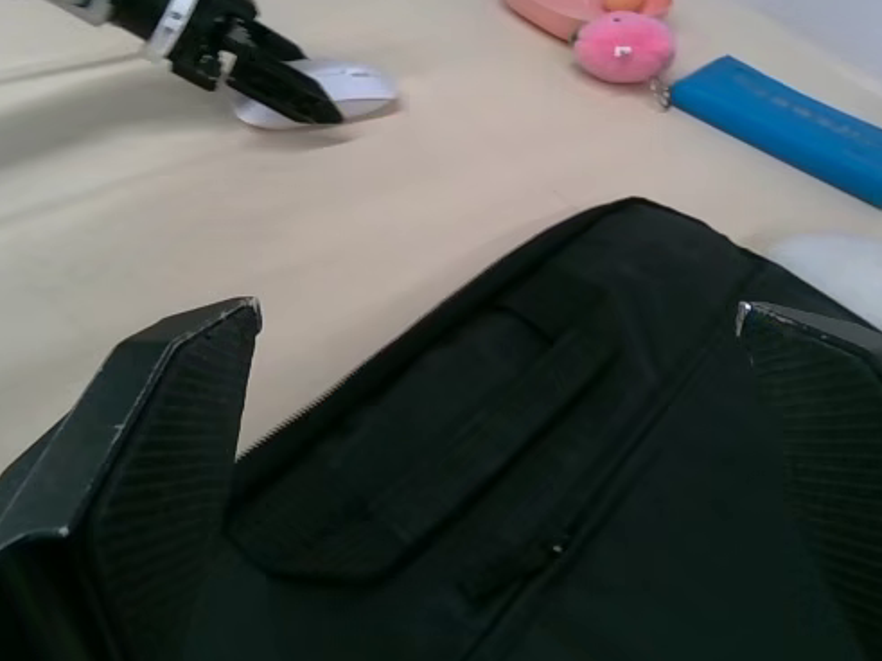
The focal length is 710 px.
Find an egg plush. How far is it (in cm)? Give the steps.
Location: (624, 47)
Edge pixels: (573, 48), (674, 48)
Size in pixels = 674 - 573 = 101 px
Actual size ≈ 7.5 cm
Distance from the camera = focal length * actual size / size in pixels = 710 * 7.5 / 101 = 52.7 cm
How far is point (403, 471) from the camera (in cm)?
24.2
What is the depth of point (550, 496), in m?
0.24
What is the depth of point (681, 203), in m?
0.44
